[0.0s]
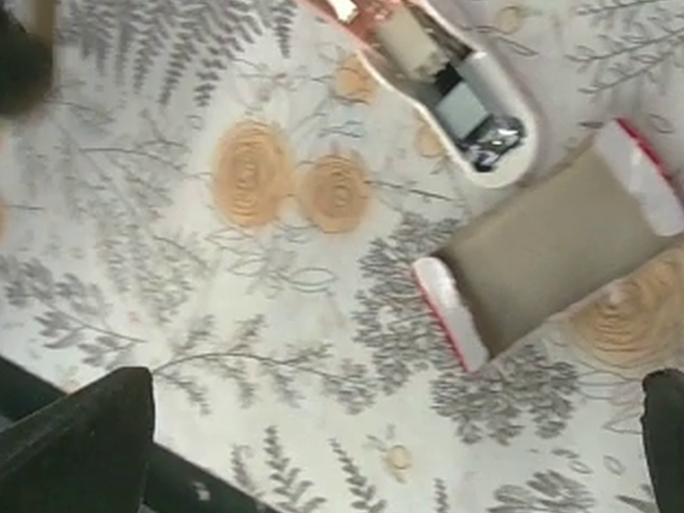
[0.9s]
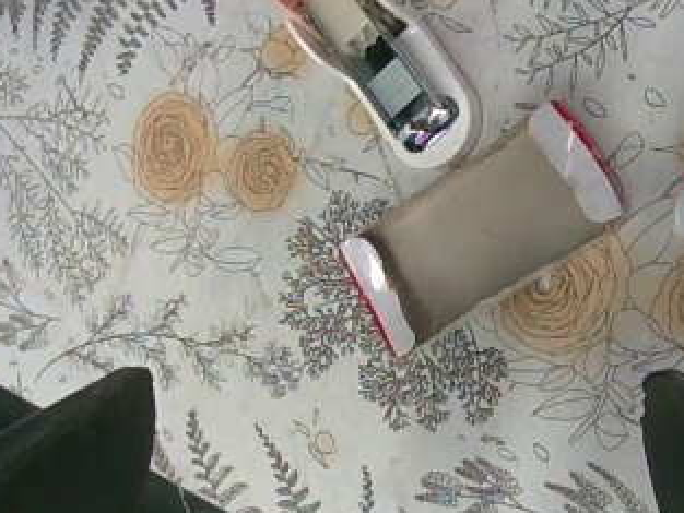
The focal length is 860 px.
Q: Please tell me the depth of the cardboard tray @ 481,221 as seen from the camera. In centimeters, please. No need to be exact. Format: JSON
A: {"value_cm": 24}
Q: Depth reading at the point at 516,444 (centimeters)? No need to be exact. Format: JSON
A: {"value_cm": 23}
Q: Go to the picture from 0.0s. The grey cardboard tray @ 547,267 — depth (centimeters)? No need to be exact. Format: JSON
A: {"value_cm": 24}
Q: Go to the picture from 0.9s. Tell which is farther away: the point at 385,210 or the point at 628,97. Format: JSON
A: {"value": "point at 385,210"}
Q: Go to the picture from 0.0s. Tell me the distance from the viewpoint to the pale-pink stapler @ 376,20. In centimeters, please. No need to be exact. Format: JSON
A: {"value_cm": 25}
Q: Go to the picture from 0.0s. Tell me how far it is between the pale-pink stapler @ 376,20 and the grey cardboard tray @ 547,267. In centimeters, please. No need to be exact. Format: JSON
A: {"value_cm": 9}
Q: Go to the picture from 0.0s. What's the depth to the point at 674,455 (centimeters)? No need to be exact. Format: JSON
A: {"value_cm": 13}
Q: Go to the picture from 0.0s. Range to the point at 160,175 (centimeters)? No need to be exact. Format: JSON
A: {"value_cm": 35}
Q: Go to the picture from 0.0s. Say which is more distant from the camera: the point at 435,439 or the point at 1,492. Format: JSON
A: {"value": "point at 435,439"}
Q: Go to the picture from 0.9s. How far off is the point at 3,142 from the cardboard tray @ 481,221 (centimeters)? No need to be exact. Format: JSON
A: {"value_cm": 22}
